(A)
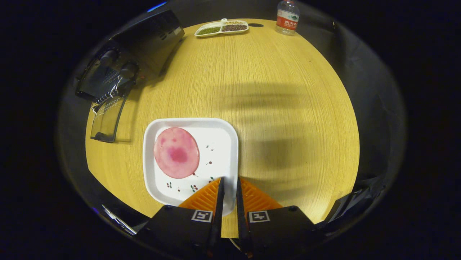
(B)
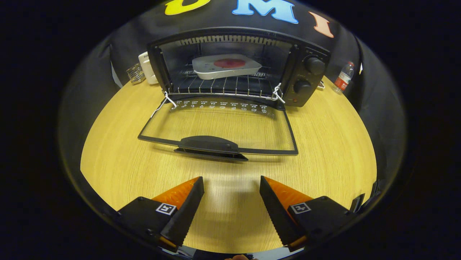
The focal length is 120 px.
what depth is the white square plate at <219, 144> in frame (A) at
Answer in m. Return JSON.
{"value_m": 0.160}
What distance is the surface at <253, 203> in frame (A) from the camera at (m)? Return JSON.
{"value_m": 0.088}
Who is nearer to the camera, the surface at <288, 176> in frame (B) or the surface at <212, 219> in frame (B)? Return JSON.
{"value": "surface at <212, 219> in frame (B)"}
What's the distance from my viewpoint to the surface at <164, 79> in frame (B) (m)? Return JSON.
{"value_m": 0.190}
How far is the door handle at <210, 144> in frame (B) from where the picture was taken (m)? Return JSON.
{"value_m": 0.159}
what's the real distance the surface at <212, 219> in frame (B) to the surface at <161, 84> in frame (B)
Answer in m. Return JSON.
{"value_m": 0.307}
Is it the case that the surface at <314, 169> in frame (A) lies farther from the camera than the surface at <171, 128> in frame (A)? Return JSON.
{"value": false}
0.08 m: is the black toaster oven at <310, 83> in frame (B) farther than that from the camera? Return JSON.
{"value": true}
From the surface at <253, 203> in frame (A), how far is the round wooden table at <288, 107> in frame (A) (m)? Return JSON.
{"value_m": 0.147}
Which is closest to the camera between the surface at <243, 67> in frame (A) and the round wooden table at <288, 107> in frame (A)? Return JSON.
{"value": "round wooden table at <288, 107> in frame (A)"}
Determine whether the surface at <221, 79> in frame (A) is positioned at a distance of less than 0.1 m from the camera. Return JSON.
{"value": false}
